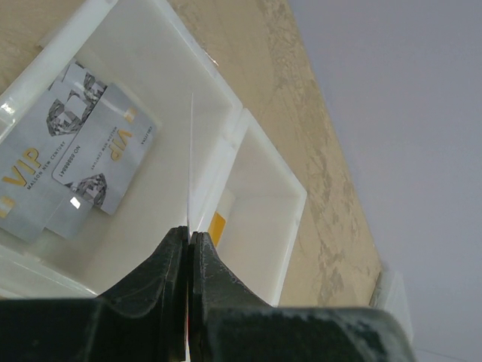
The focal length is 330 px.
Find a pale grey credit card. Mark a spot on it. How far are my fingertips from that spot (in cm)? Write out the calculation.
Where the fingertips would meet: pixel (191, 236), depth ≈ 14.8 cm
Pale grey credit card: pixel (98, 165), depth ≈ 23.4 cm
Forward = object depth - fingertip depth = 23.4 - 14.8 = 8.6 cm
Right of the fingertips ≈ -7.1 cm
Down from the fingertips ≈ -3.7 cm
Straight-line distance = sqrt(forward^2 + right^2 + down^2) = sqrt(8.6^2 + (-7.1)^2 + (-3.7)^2) = 11.7 cm
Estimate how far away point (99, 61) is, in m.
0.232
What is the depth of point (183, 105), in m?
0.251
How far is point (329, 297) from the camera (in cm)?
53.9
